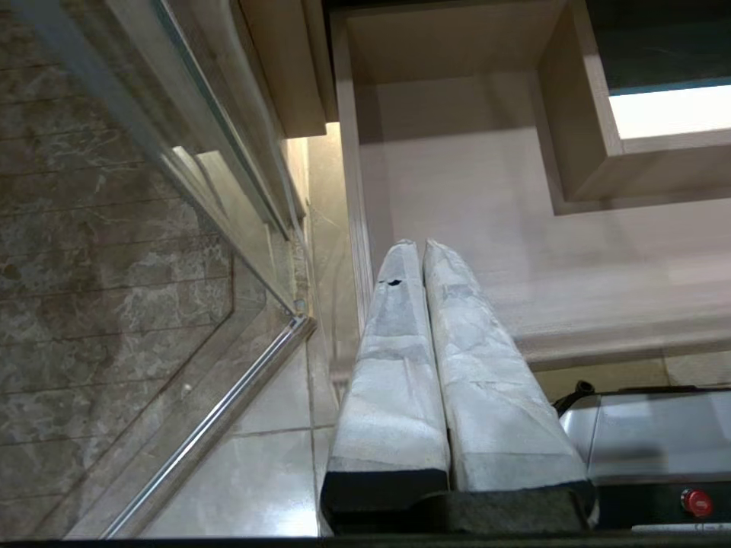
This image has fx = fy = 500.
Along the optical axis, the spot at (655, 62) is offset behind the spot at (584, 128) by 14.9 cm.
Relative to the camera, the spot at (369, 110) sits at a depth of 61.2 cm.
Of the spot at (615, 463) and the spot at (88, 205), nearest the camera position is the spot at (615, 463).
